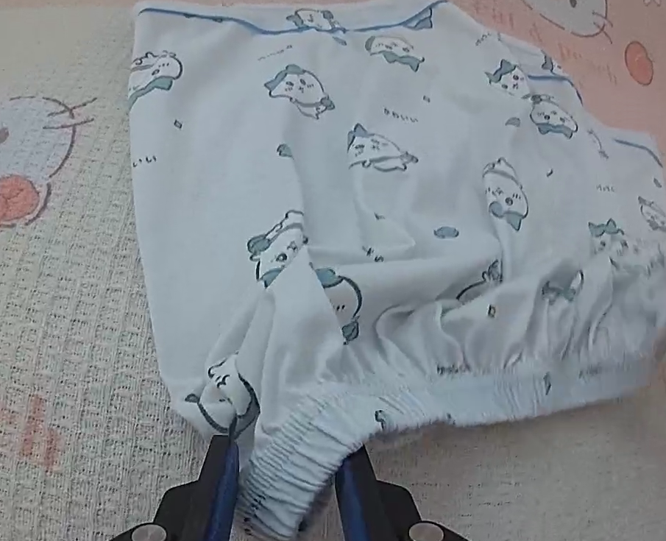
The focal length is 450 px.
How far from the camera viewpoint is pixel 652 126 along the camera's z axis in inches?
17.28

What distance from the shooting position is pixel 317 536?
0.413 ft

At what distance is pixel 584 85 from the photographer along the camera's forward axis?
40.8 centimetres

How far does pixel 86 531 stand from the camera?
0.104 metres

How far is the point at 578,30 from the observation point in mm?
425

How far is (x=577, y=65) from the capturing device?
41.9 cm

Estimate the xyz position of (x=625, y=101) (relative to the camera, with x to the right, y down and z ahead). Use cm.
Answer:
(35.1, -21.2, 43.4)

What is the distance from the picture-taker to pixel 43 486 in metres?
0.106

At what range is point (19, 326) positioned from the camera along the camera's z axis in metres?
0.129

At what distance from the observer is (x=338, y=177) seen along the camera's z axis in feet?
0.588
